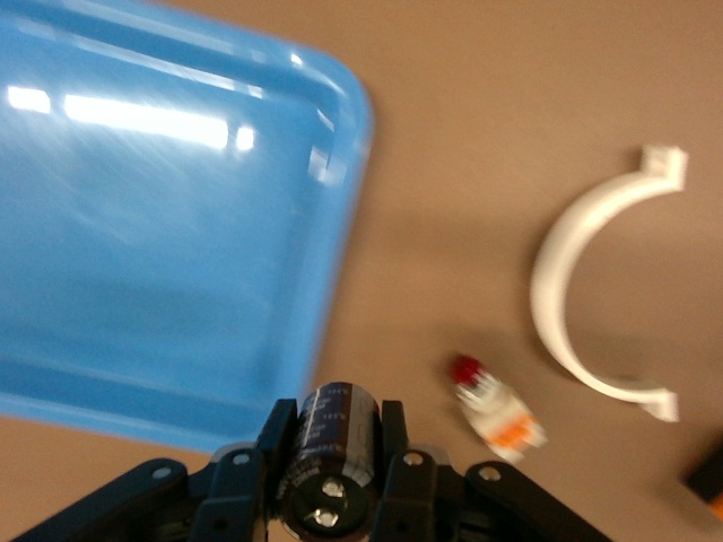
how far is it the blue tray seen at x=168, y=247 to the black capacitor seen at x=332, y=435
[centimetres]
21.1

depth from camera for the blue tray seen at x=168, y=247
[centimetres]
29.0

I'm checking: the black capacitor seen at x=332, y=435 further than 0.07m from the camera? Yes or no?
yes

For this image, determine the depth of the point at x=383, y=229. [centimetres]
29.7

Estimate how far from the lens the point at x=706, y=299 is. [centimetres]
32.3

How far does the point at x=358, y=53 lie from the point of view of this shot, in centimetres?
27.2

